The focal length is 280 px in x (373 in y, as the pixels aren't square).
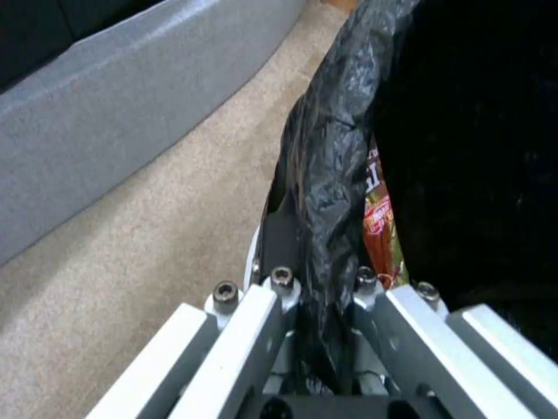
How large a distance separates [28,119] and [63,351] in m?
0.24

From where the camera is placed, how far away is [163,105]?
50.6 cm

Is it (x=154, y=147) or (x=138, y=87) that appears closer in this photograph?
(x=138, y=87)

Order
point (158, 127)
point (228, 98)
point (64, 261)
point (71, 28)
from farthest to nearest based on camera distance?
point (228, 98) → point (158, 127) → point (64, 261) → point (71, 28)

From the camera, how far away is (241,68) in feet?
2.07

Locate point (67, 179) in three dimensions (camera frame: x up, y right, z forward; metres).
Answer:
(0.036, -0.326, 0.436)

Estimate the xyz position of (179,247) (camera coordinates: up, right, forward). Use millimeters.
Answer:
(-46, -165, 476)

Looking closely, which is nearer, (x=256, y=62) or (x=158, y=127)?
(x=158, y=127)

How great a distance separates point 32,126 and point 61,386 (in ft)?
0.85

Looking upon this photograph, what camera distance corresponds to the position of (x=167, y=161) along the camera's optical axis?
551mm

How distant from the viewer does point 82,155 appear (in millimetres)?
437

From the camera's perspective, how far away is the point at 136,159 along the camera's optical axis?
516mm

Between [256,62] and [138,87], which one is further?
[256,62]

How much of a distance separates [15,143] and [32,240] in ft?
0.46

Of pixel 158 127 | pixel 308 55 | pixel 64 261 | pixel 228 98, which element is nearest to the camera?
pixel 64 261

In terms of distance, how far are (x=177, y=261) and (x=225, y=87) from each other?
30.5 cm

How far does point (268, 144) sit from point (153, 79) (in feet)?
0.76

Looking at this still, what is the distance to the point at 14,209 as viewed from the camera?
0.40 m

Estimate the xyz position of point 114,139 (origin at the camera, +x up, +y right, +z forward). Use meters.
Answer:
(0.088, -0.269, 0.465)

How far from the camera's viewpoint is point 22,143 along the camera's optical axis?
1.201 ft

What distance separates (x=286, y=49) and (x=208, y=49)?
11.29 inches

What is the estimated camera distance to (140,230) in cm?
48.2

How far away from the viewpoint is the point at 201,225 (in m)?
0.50
